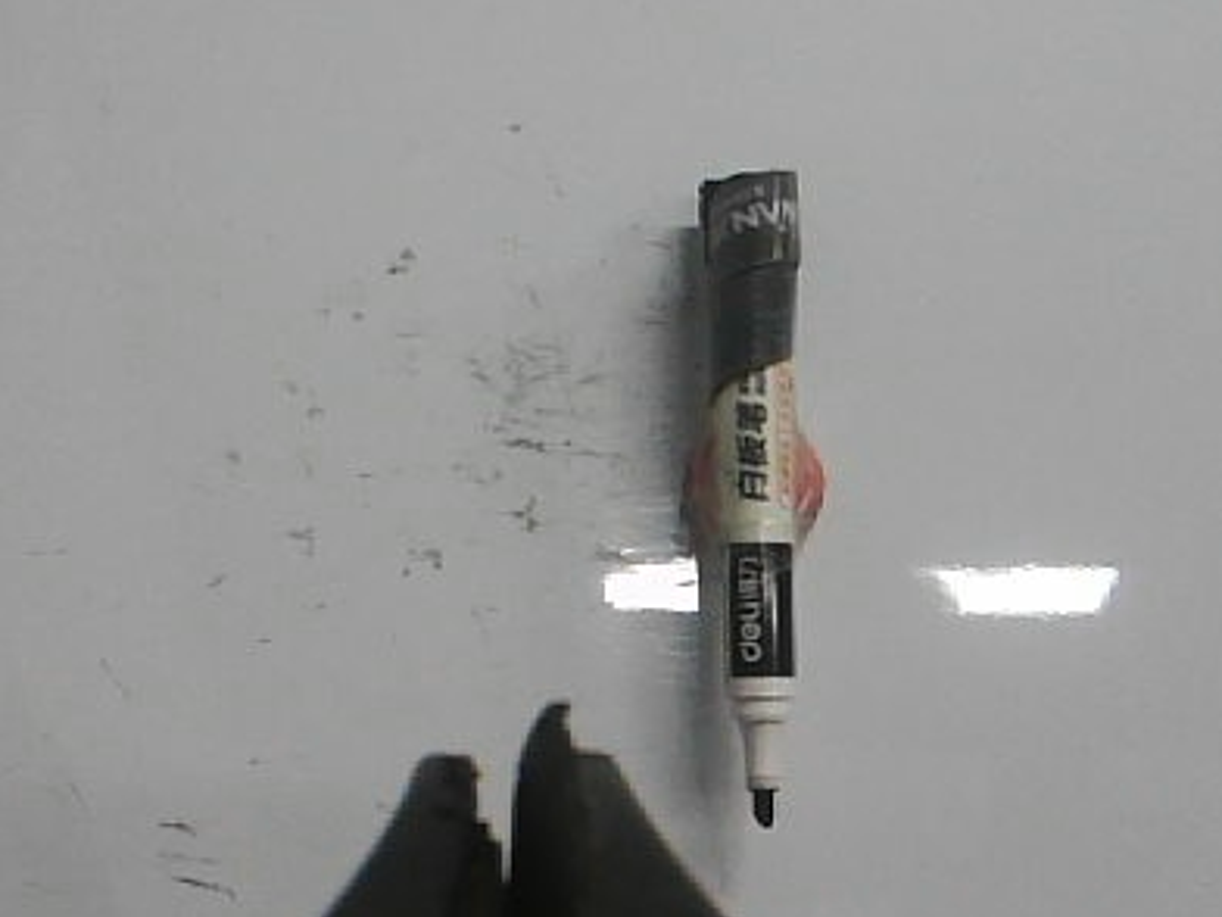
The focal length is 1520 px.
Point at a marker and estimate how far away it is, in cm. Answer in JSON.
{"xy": [752, 481], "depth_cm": 32.4}
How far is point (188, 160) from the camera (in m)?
0.354
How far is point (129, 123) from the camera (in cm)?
35.5
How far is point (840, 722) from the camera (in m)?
0.345
